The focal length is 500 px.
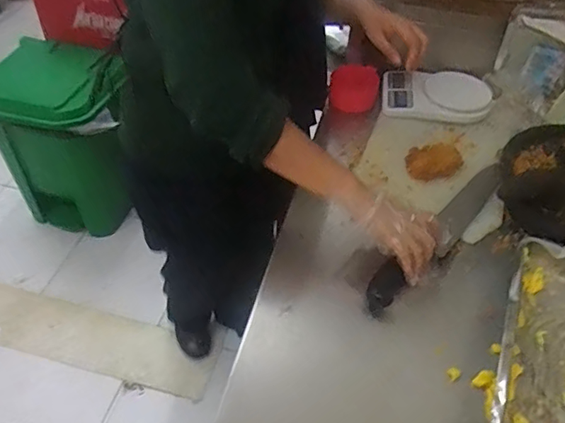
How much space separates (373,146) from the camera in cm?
84.9

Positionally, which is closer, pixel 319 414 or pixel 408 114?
pixel 319 414

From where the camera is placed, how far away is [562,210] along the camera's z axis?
71.3cm

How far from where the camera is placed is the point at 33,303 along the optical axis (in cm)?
166.0

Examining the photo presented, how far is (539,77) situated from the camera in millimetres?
924

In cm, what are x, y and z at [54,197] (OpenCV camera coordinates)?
(-81.0, -4.9, 177.1)

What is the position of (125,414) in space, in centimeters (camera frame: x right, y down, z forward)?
(-43.7, 56.5, 139.0)

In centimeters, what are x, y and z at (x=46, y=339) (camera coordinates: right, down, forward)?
(-74.2, 40.4, 156.8)

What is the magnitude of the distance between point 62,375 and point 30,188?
69.2cm

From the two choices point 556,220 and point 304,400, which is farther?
point 556,220

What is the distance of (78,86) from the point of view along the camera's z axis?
1.41 metres

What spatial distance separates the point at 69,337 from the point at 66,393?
0.641ft

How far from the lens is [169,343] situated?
1515 millimetres

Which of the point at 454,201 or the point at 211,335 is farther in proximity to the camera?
the point at 211,335

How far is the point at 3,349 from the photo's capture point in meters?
1.54

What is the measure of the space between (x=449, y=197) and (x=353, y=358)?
317 millimetres

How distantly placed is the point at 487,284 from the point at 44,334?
139.9 centimetres

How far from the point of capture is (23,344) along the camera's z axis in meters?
1.56

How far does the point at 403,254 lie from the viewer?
0.63 m

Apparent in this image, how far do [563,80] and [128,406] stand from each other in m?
1.33

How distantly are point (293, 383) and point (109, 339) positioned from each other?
1159mm

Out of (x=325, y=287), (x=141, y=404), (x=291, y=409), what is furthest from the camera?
(x=141, y=404)

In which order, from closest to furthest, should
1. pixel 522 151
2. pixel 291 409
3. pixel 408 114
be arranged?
pixel 291 409, pixel 522 151, pixel 408 114
